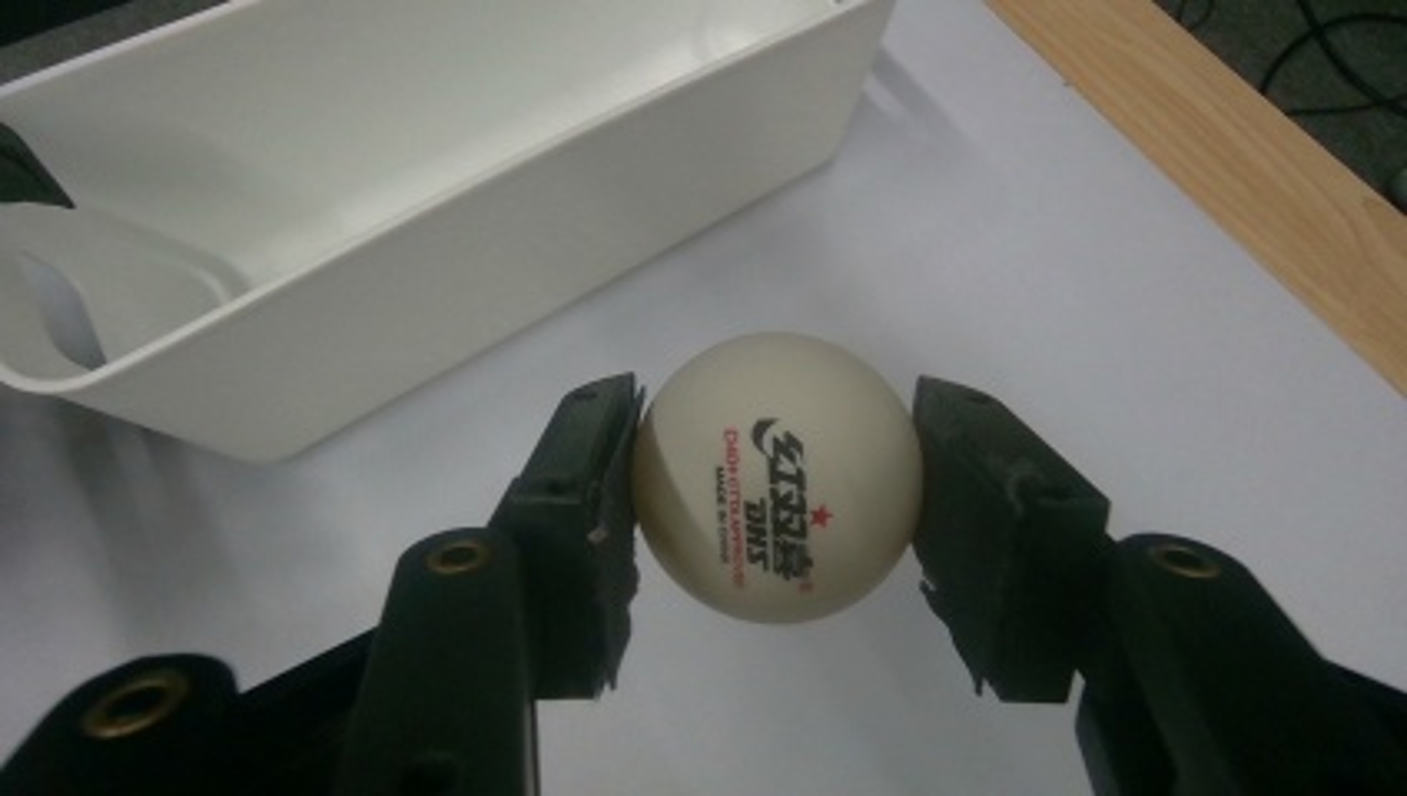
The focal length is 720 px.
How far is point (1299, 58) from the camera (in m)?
1.212
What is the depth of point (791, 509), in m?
0.086
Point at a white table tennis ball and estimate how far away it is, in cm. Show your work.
Pixel: (778, 462)
Edges: (635, 477), (920, 477)
Apparent size = 920 - 635 = 285 px
Real size ~ 3.7 cm
Distance = focal length * real size / apparent size = 720 * 3.7 / 285 = 9.3 cm
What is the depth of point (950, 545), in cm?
8.7
